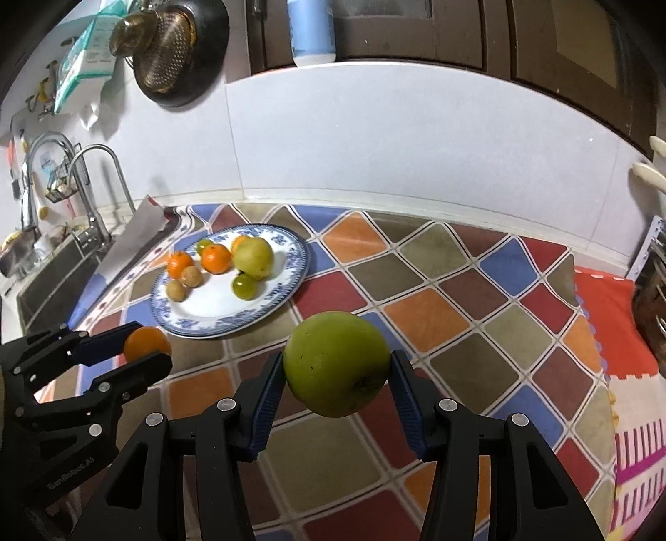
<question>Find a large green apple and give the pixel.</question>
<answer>[336, 368]</answer>
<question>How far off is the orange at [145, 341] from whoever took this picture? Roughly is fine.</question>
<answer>12 centimetres</answer>
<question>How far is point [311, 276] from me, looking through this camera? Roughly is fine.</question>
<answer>30 centimetres</answer>
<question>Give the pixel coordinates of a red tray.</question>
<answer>can't see any red tray</answer>
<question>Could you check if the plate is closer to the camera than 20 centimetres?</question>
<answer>no</answer>
